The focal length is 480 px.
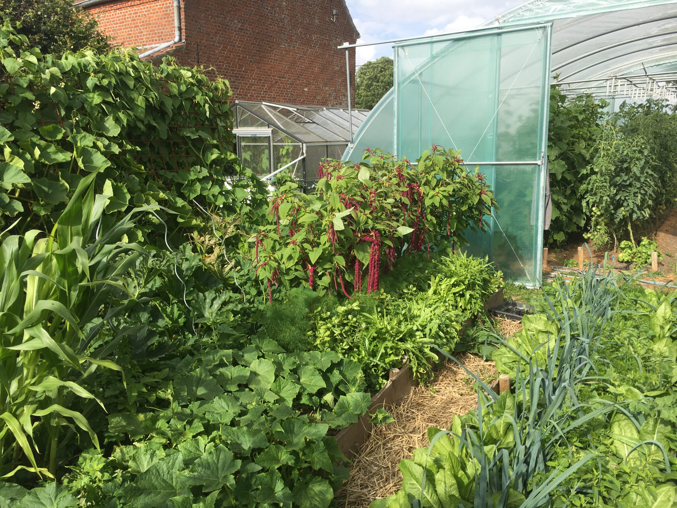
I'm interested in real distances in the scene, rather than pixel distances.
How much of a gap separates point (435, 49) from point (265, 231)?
3.59m

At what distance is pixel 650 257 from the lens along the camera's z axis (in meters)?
6.18

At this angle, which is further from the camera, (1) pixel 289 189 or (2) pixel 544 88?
(2) pixel 544 88

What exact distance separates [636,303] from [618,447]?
4.92ft

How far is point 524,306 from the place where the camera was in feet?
13.3

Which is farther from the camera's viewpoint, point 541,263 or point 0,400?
point 541,263

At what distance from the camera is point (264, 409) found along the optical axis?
1.81 metres

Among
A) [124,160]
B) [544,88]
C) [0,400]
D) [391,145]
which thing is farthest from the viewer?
[391,145]

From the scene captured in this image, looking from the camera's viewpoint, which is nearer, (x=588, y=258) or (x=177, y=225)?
(x=177, y=225)

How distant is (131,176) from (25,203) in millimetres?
655

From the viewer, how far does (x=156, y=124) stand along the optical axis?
3529 millimetres

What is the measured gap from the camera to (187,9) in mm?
10906

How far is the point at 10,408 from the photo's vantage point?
1.39m

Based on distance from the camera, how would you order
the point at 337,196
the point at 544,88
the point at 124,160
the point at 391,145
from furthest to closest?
the point at 391,145 > the point at 544,88 > the point at 124,160 > the point at 337,196

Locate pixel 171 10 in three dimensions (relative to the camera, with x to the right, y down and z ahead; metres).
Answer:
(-3.81, -5.55, 11.02)

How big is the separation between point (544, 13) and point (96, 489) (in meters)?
5.84

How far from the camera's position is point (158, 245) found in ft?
11.3

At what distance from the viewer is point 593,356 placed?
225cm

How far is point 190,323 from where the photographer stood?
240 cm

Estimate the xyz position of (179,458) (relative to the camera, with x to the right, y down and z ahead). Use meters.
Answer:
(-0.48, 0.62, 1.46)

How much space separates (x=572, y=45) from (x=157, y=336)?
10.6m

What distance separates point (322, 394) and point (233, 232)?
1730 millimetres

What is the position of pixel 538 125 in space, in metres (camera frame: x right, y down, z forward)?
(2.04, -1.30, 4.92)
